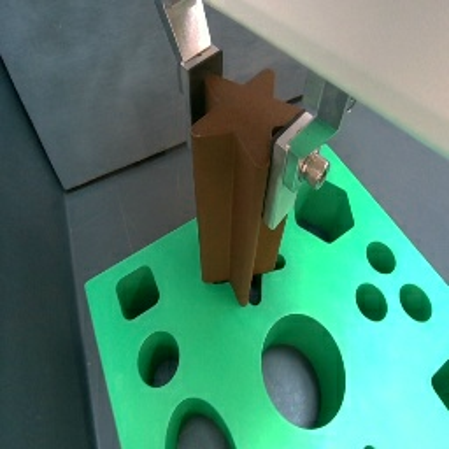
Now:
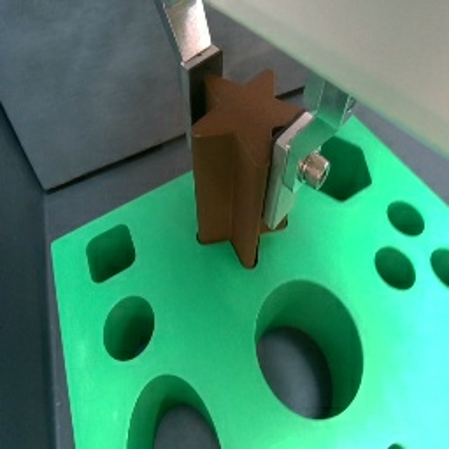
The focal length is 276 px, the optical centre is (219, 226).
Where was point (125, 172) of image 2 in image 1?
[133, 175]
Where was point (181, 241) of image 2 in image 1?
[186, 239]
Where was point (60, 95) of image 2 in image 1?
[78, 109]
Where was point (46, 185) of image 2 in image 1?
[66, 185]
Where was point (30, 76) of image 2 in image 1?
[53, 92]
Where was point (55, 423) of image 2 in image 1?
[87, 379]
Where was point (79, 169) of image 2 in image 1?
[94, 172]
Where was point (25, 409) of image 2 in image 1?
[66, 367]
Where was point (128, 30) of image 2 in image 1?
[137, 52]
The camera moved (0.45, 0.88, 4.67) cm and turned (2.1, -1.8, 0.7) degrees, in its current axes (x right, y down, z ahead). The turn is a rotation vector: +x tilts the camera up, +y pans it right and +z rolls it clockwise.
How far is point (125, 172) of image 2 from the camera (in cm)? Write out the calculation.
Same point in image 1: (133, 175)
Lens distortion: small, but non-square pixels can throw off triangulation
Depth: about 26.6 cm
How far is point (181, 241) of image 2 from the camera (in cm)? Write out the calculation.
Same point in image 1: (186, 239)
Lens distortion: small
With the camera's turn undone = (186, 239) rotated by (-2.1, 1.8, -0.7) degrees = (195, 249)
Shift in x = 195 - 181 = 14 px
Pixels from centre = 195 - 219 = -24 px
Depth = (focal length * move right - pixels from centre * move ahead) / shift = (276 * 0.45 - (-24) * 4.67) / 14 = (124.2 - (-112.08)) / 14 = 236.28 / 14 = 16.9 cm
